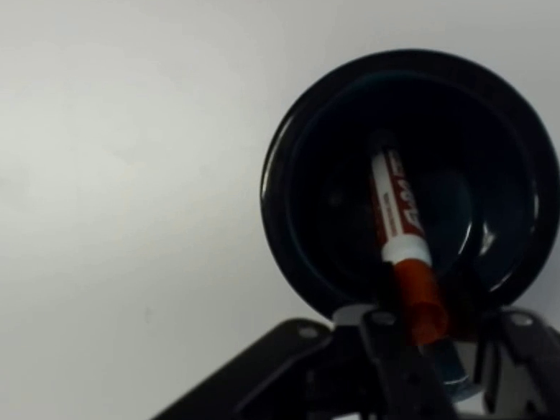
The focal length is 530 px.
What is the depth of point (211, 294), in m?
0.27
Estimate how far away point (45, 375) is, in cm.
27.6
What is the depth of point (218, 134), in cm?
27.6
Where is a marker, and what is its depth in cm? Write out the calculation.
Position in the image: (395, 208)
Opposite edges: (381, 254), (425, 241)
Apparent span = √((425 − 381)² + (254 − 241)²) = 46 px
Real span ≈ 1.6 cm
Distance from the camera = focal length × real span ÷ apparent span = 530 × 1.6 ÷ 46 = 18.4 cm
